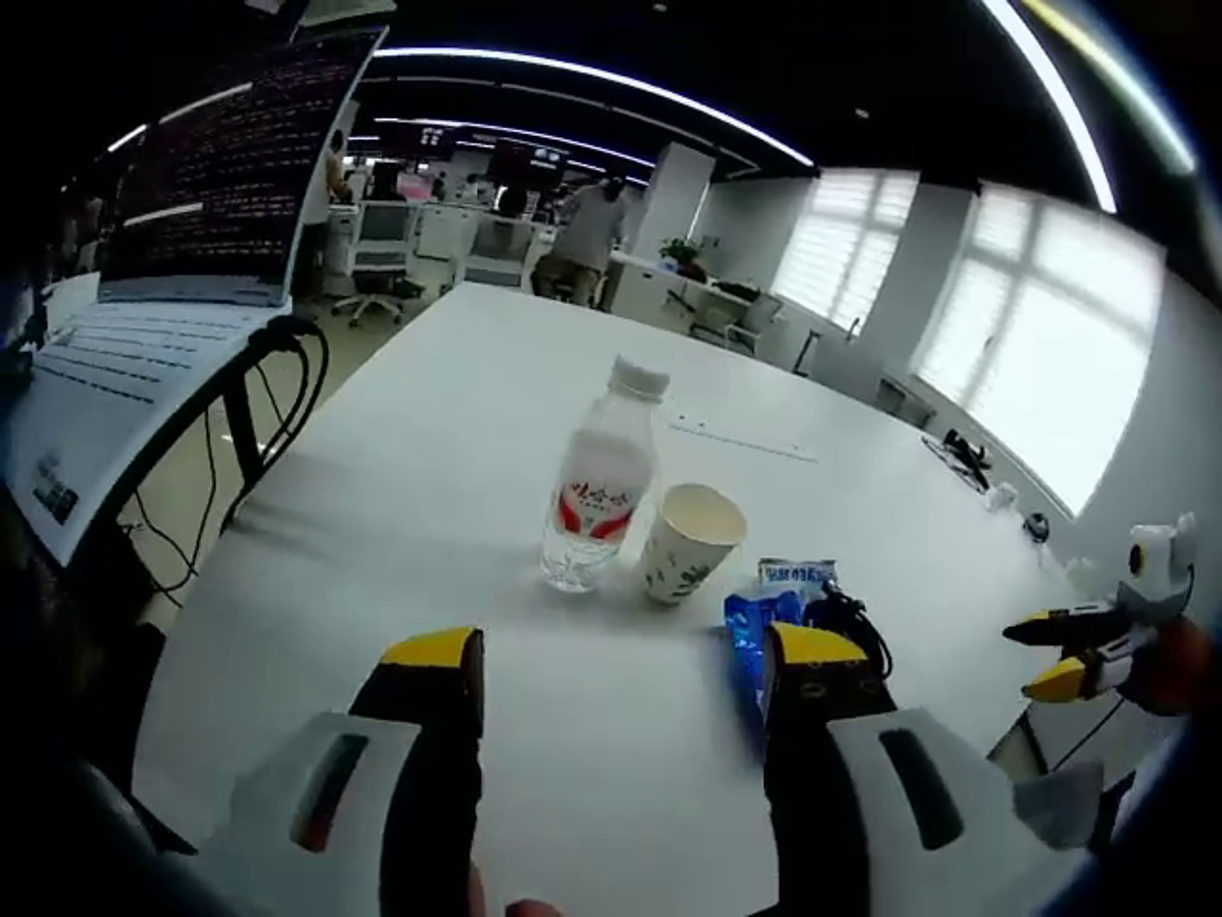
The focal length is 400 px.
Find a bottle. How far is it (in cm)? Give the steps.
Location: (608, 463)
Endpoints: (562, 463), (643, 490)
Size in the image = √((643 − 562)² + (490 − 463)²) = 85 px
Physical size ≈ 5.1 cm
Depth = focal length × physical size / size in the image = 400 × 5.1 / 85 = 24.0 cm
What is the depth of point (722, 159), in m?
4.945
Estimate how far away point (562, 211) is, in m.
2.498
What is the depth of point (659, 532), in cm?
27.7
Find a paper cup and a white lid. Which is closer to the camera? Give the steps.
Paper cup: at (707, 511), depth ≈ 30.6 cm
White lid: at (642, 383), depth ≈ 21.6 cm
Compare the depths: 21.6 < 30.6
Closer: white lid
